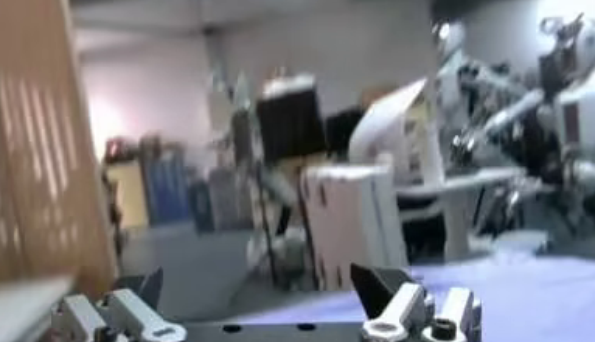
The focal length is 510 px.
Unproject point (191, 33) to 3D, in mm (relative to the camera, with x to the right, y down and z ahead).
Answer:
(-1068, -1380, 5004)

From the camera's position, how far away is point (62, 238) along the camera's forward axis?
120.9 cm

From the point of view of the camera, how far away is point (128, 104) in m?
5.053

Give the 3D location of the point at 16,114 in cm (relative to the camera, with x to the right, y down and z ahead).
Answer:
(-81.5, -16.4, 138.8)

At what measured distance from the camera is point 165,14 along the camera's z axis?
4964 mm

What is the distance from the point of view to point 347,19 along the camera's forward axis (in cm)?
498.3

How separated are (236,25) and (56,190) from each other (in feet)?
12.812

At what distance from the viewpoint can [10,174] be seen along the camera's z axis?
1.402 metres

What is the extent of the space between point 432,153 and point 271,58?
3.777m

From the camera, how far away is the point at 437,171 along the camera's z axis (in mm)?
1482

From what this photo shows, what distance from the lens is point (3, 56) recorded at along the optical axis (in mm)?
1374

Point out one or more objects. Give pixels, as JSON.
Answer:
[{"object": "shirt", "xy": [580, 319]}]

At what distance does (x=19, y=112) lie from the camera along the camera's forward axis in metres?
1.384
